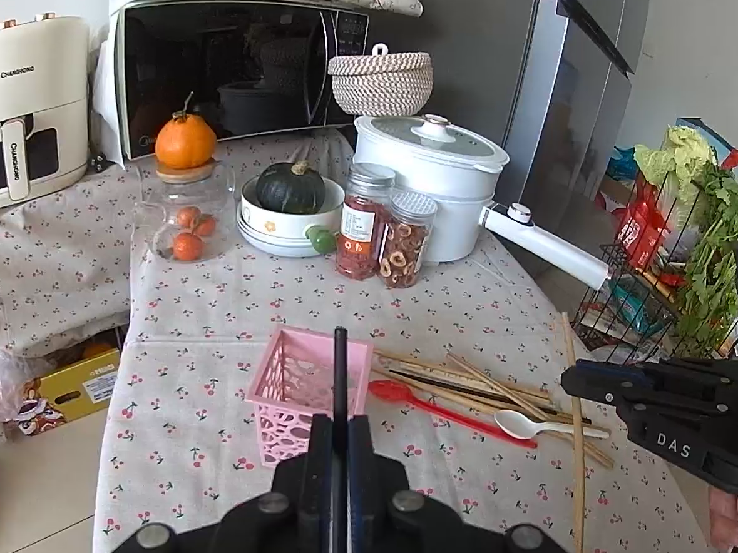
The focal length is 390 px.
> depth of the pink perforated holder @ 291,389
33.6 cm
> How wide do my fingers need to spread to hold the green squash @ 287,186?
9.7 cm
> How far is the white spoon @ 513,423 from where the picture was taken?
36.2 cm
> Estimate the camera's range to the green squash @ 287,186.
49.0 cm
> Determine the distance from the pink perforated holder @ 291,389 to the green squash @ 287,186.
29.1 cm
